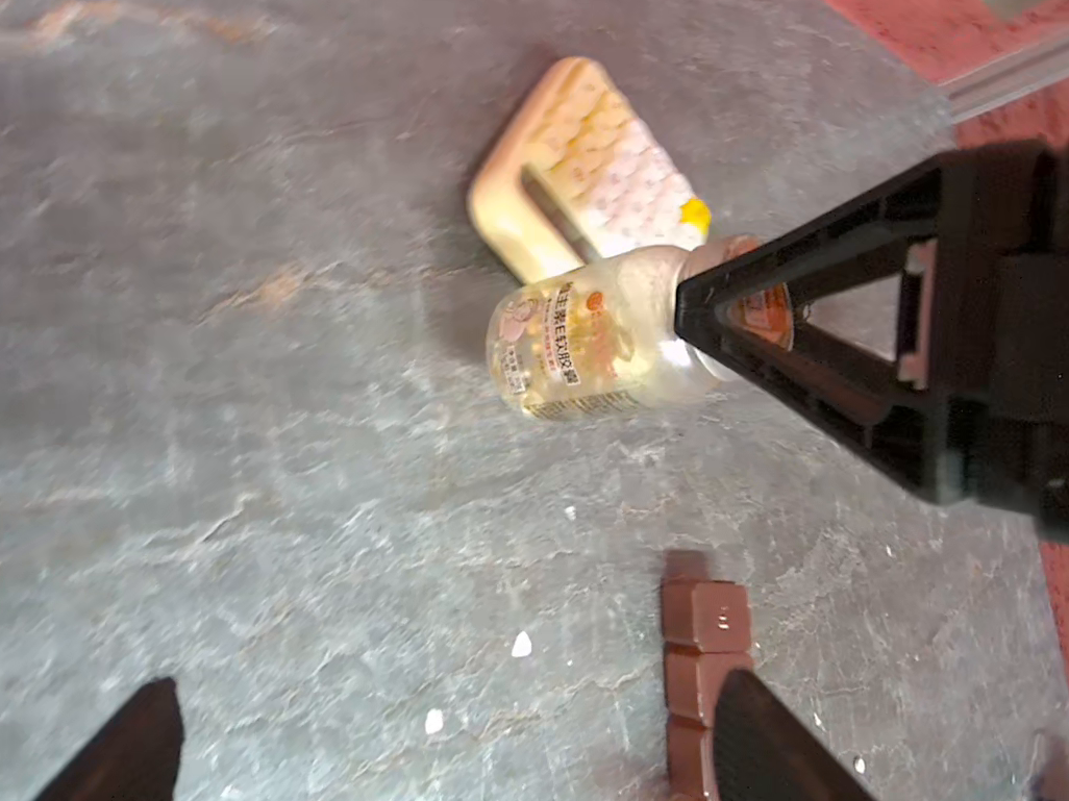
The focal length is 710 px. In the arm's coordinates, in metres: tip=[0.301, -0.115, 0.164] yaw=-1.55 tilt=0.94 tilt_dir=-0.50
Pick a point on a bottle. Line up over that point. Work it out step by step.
Bottle: pixel (591, 354)
Where the gripper would land: (154, 630)
Error right in the picture ~ 0.111 m
Error up in the picture ~ 0.080 m
Picture right, in the arm's axes = (cos(yaw), sin(yaw)) = (cos(-1.55), sin(-1.55)) = (0.021, -1.000)
Picture up, in the arm's axes = (-sin(yaw), cos(yaw)) = (1.000, 0.021)
Move = error right * picture right + error up * picture up = 0.111 * (0.021, -1.000) + 0.080 * (1.000, 0.021) = (0.082, -0.109) m
Target = tip + move = (0.301, -0.115) + (0.082, -0.109) = (0.383, -0.224) m
Distance to move = sqrt(0.082**2 + (-0.109)**2) = 0.136 m
Lined up already (within 0.02 m)? 0.136 >= 0.02, so no
